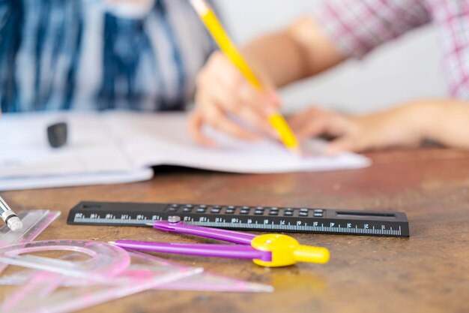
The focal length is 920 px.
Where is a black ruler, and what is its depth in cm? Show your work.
Position in the image: (246, 217)
Opposite edges: (73, 211), (408, 226)
Size in pixels = sqrt((408 - 73)^2 + (226 - 211)^2) = 335 px
Physical size: about 20.8 cm
Distance from the camera = focal length * physical size / size in pixels = 920 * 20.8 / 335 = 57.1 cm
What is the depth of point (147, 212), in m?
0.58
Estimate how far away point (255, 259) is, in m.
0.52
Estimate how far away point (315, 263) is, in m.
0.52
